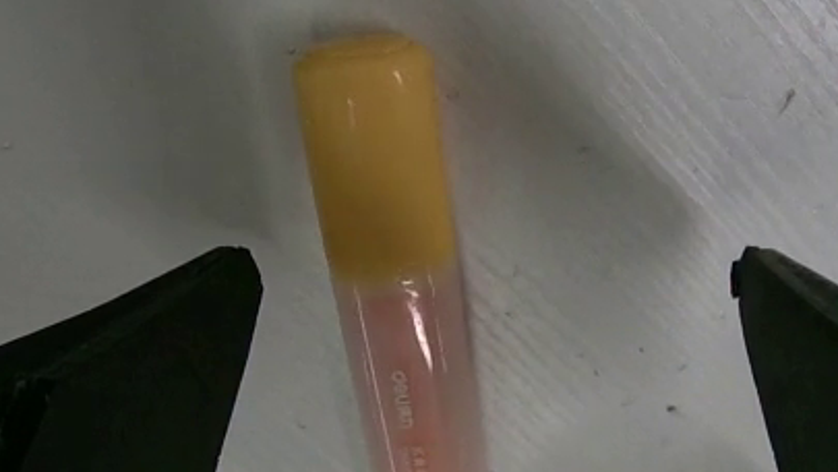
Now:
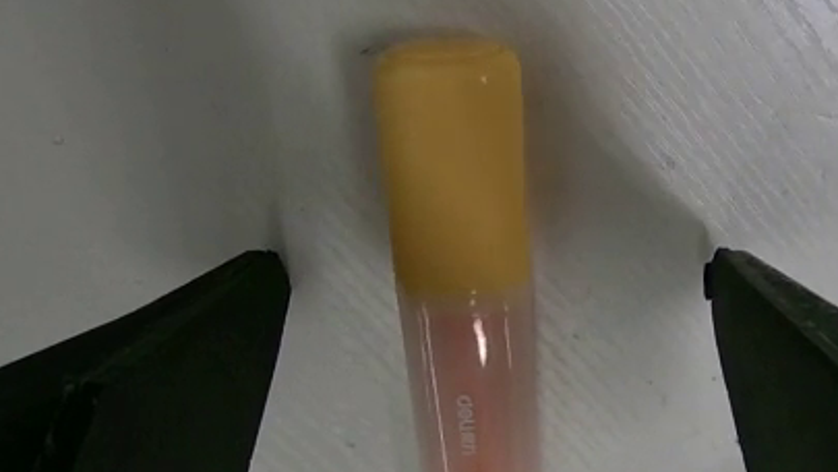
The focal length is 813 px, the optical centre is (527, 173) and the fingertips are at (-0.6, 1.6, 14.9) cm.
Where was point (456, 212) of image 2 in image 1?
[379, 199]
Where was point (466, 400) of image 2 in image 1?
[401, 376]
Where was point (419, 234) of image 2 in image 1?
[345, 223]
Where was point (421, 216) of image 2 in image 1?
[346, 204]
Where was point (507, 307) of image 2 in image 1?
[434, 287]
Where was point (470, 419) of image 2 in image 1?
[406, 393]
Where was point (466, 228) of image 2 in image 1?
[389, 214]
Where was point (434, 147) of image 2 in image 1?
[354, 138]
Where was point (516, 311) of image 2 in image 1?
[443, 291]
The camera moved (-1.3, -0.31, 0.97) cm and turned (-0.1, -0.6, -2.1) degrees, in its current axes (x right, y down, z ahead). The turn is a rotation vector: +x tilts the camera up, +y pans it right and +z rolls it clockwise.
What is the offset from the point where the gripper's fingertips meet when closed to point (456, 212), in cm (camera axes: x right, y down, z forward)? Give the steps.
Same point in image 1: (379, 199)
Lens distortion: small
Without the rotation = (379, 199) rotated by (0.1, 0.6, 2.1) degrees = (387, 192)
Shift in x = 387 - 456 = -69 px
Pixels from centre = 387 - 527 = -140 px
Depth = (focal length * move right - pixels from centre * move ahead) / shift = (813 * (-1.3) - (-140) * 0.97) / (-69) = (-1056.9 - (-135.8)) / (-69) = -921.1 / (-69) = 13.3 cm
Right of the camera = (x - centre x) * depth / focal length = (456 - 527) * 13.3 / 813 = -1.2 cm
Down from the camera = (y - centre y) * depth / focal length = (212 - 173) * 13.3 / 813 = 0.6 cm
From the fingertips = (right, down, depth) - fingertips = (-1.2, 0.6, 13.3) - (-0.6, 1.6, 14.9) = (-0.6, -1.0, -1.6) cm
Is that point where the fingertips would close? no
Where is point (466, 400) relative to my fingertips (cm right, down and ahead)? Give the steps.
Same point in image 1: (401, 376)
Lens distortion: small
Without the rotation = (401, 376) rotated by (0.1, 0.6, 2.1) degrees = (402, 370)
Shift in x = 402 - 466 = -64 px
Pixels from centre = 402 - 527 = -125 px
Depth = (focal length * move right - pixels from centre * move ahead) / shift = (813 * (-1.3) - (-125) * 0.97) / (-64) = (-1056.9 - (-121.25)) / (-64) = -935.65 / (-64) = 14.6 cm
Right of the camera = (x - centre x) * depth / focal length = (466 - 527) * 14.6 / 813 = -1.1 cm
Down from the camera = (y - centre y) * depth / focal length = (400 - 173) * 14.6 / 813 = 4.1 cm
From the fingertips = (right, down, depth) - fingertips = (-1.1, 4.1, 14.6) - (-0.6, 1.6, 14.9) = (-0.5, 2.5, -0.3) cm
Is that point where the fingertips would close? maybe
